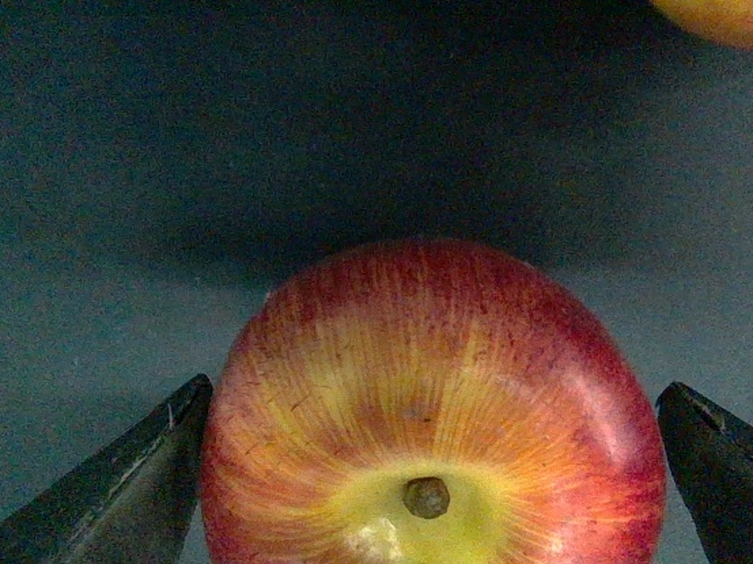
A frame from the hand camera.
How far am I from the apple at (432, 426), measured at the fingertips?
A. 43 millimeters
B. 28 millimeters
C. 67 millimeters
D. 103 millimeters
=> B.
